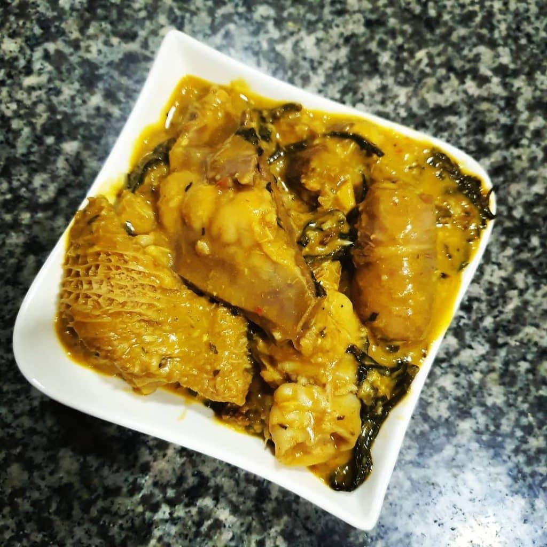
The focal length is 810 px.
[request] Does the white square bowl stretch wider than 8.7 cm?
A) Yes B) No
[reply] A)
